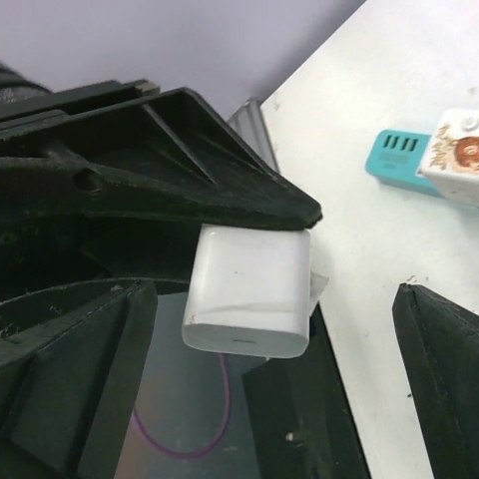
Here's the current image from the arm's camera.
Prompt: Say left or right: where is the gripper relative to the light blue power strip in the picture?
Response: Left

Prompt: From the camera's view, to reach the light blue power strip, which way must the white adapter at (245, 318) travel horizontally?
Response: Right

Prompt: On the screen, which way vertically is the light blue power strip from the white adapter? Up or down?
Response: Up

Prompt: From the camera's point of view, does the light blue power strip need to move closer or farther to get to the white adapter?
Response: Closer

